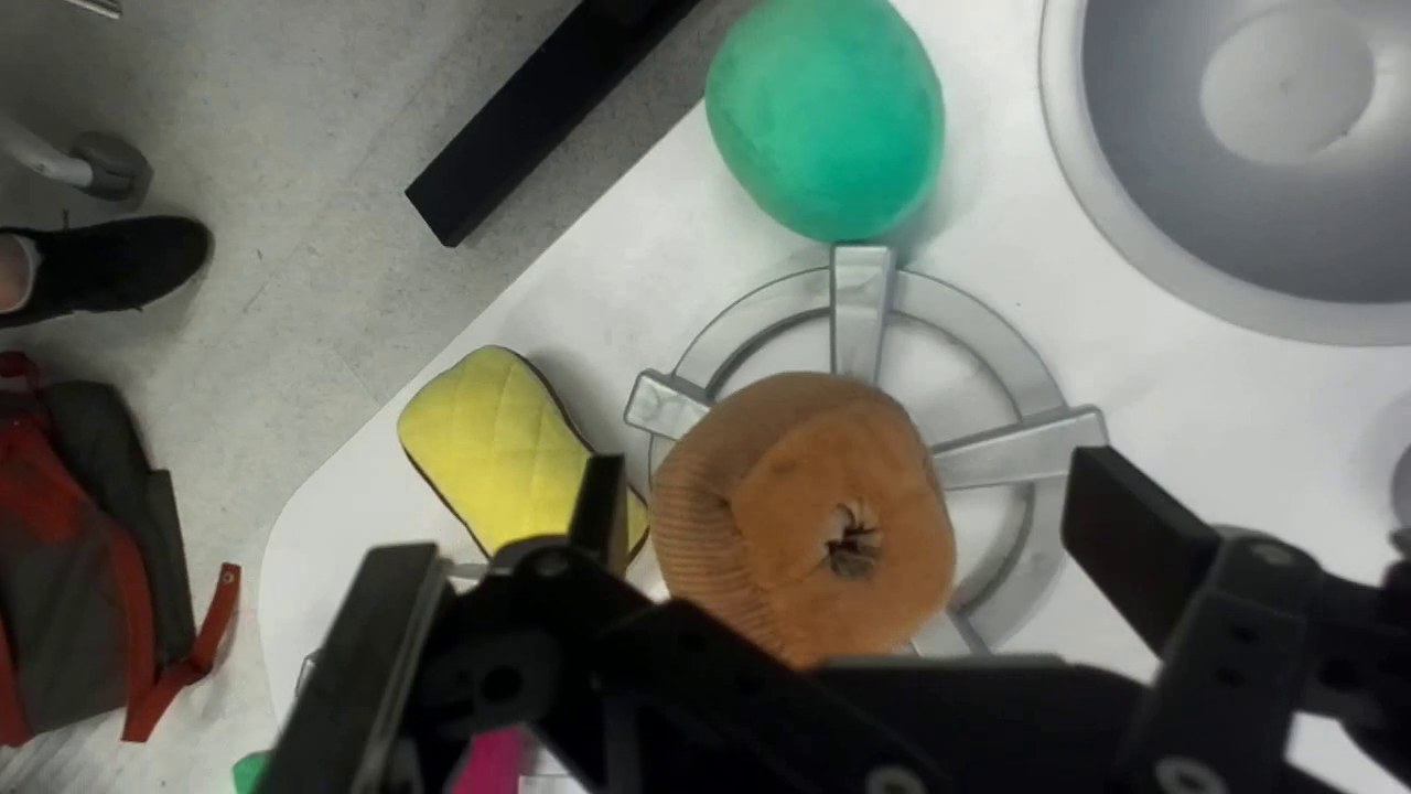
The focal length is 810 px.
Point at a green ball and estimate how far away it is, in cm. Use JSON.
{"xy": [825, 111], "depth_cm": 19.7}
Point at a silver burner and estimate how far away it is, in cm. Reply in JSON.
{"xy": [854, 290], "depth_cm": 23.4}
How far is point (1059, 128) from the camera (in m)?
0.233
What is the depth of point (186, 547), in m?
0.966
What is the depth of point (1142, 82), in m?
0.231
